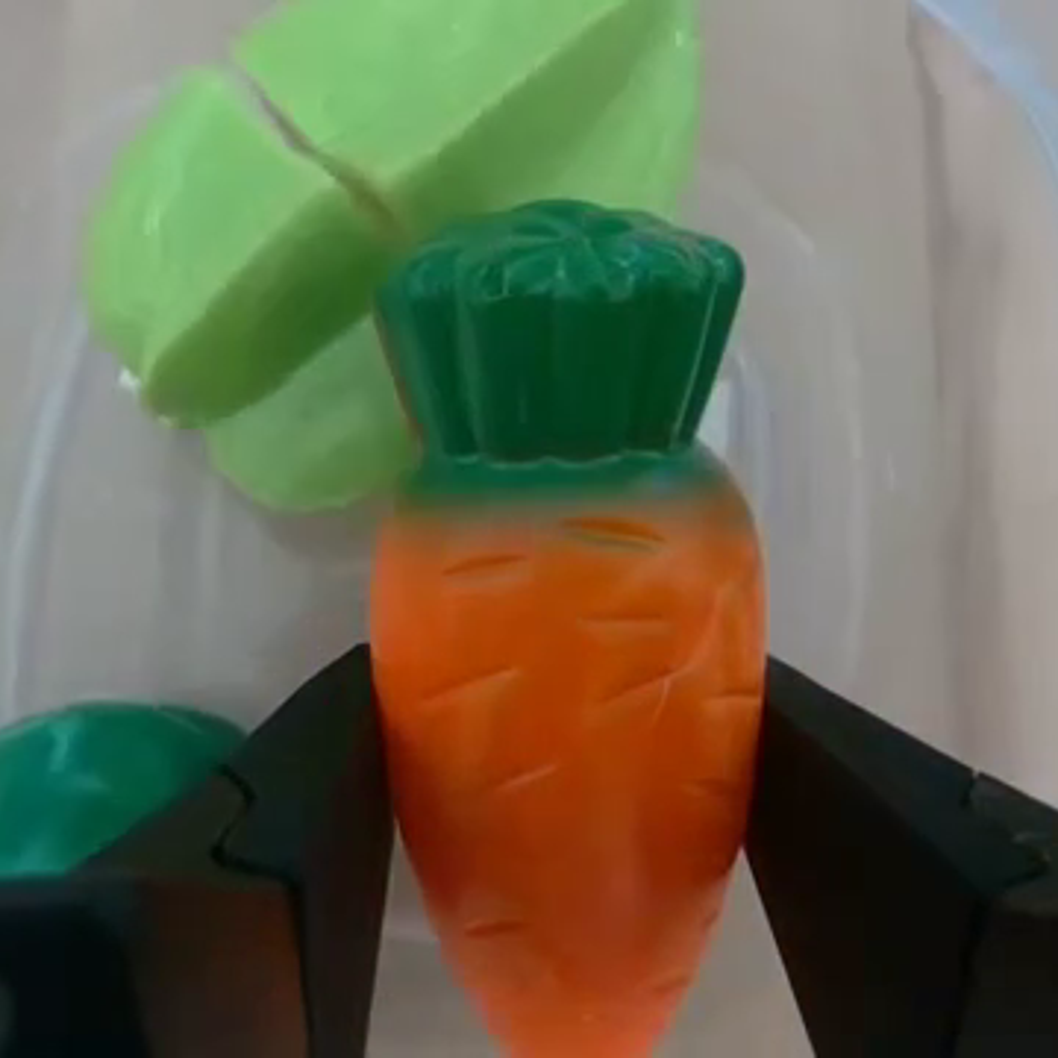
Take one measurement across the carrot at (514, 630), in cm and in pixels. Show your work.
Physical span: about 3.4 cm
Endpoints: (371, 630), (762, 630)
Span in the image = 762 - 371 = 391 px
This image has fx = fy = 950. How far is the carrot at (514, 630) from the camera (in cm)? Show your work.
Distance = focal length * physical span / span in the image = 950 * 3.4 / 391 = 8.3 cm
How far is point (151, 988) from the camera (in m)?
0.038
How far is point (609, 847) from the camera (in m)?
0.081
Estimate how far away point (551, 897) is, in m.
0.083
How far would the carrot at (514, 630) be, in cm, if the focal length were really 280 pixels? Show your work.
Distance = focal length * physical span / span in the image = 280 * 3.4 / 391 = 2.4 cm
